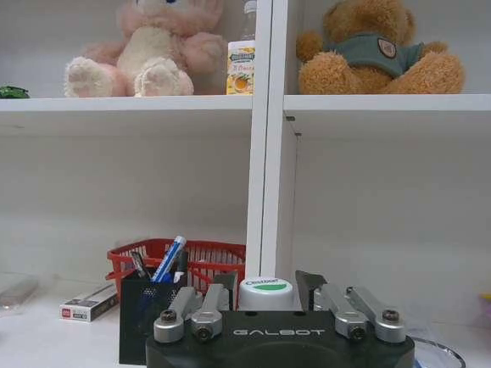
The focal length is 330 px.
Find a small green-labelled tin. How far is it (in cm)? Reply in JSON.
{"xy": [265, 292], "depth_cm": 18.4}
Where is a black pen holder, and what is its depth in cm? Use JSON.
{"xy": [147, 320], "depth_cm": 41.3}
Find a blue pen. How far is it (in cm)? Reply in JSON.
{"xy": [168, 259], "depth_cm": 46.9}
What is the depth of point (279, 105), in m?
0.400
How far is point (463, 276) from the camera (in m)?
0.583
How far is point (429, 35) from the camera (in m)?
0.571
